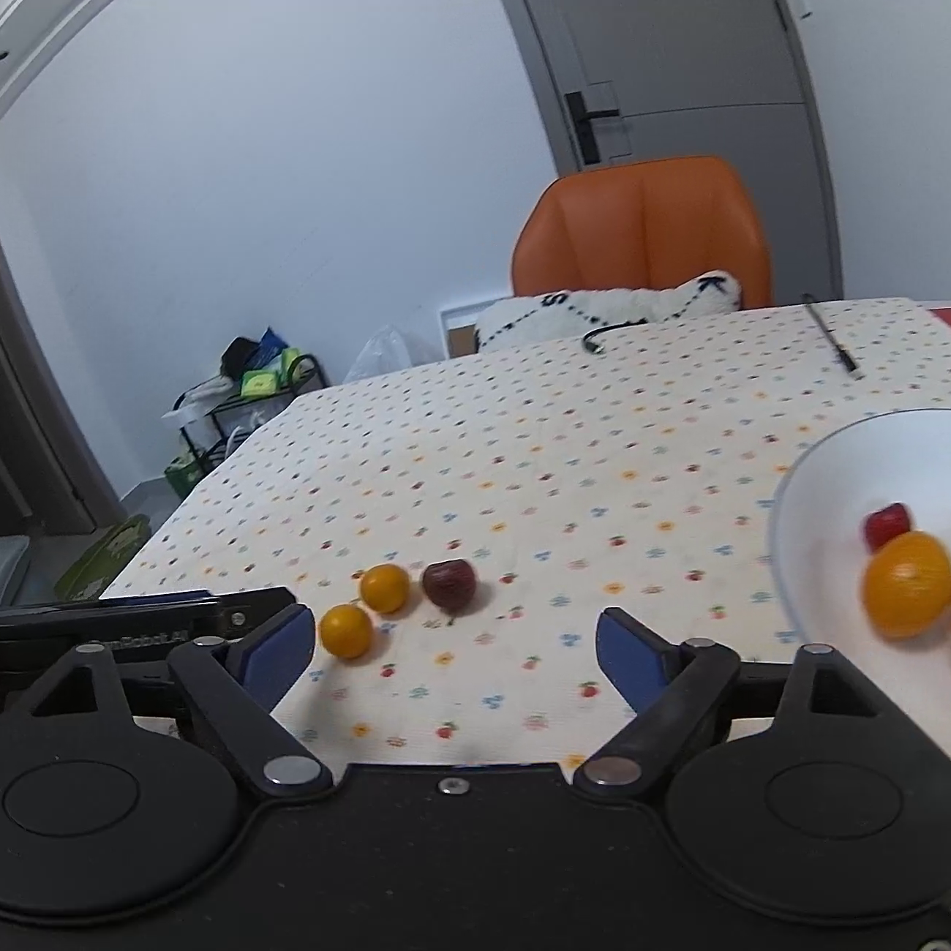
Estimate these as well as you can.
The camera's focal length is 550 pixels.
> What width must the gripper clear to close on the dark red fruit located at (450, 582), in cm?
around 2.4 cm
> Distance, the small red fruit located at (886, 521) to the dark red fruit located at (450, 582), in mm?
around 193 mm
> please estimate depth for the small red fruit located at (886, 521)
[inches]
around 6.6 in
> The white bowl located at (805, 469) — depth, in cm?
around 19.9 cm
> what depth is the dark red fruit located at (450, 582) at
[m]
around 0.243 m
